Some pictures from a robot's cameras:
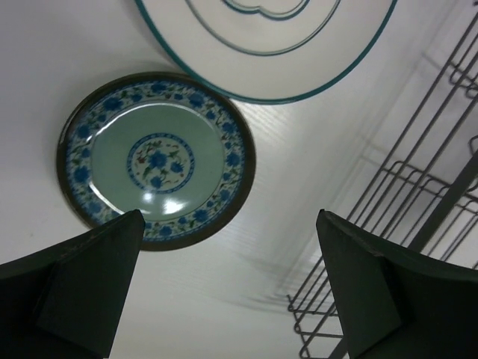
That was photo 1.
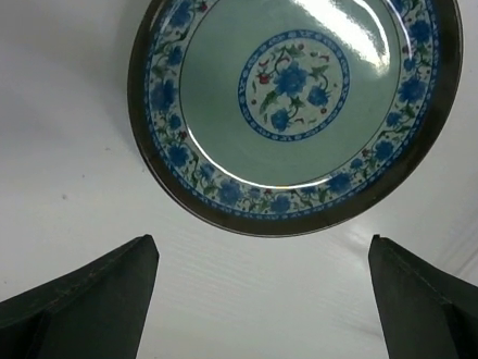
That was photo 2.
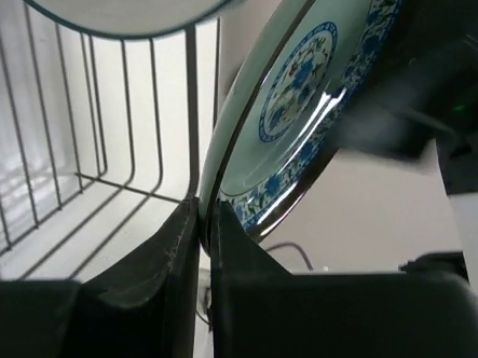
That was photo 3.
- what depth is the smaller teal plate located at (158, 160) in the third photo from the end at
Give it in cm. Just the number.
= 23.8
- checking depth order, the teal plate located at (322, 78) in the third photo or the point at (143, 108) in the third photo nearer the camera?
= teal plate located at (322, 78) in the third photo
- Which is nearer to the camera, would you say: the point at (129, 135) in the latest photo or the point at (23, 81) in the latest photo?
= point at (23, 81) in the latest photo
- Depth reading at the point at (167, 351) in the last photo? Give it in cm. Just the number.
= 6.9
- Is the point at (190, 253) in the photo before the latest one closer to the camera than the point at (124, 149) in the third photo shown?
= yes
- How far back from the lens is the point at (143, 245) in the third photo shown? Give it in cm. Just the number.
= 9.9
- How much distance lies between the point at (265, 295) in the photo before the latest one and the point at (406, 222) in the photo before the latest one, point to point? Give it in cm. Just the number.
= 10.2
